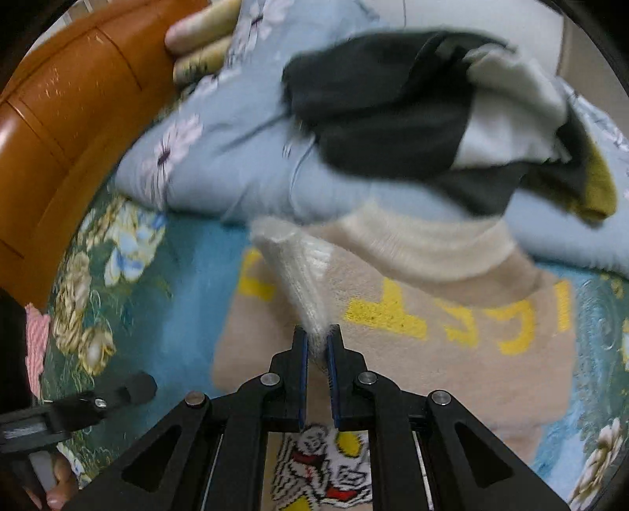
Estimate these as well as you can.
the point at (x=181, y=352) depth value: 21.2 cm
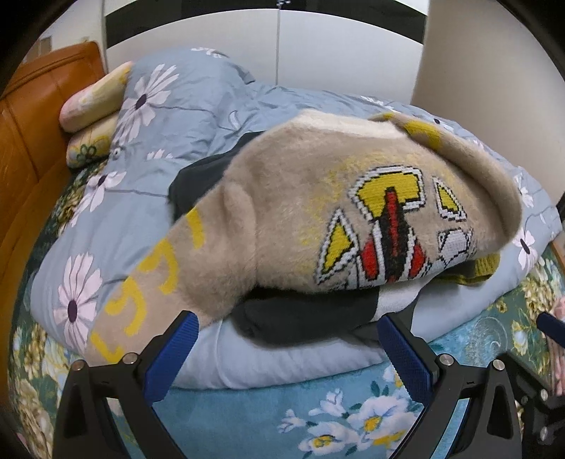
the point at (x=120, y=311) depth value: 20.5 cm
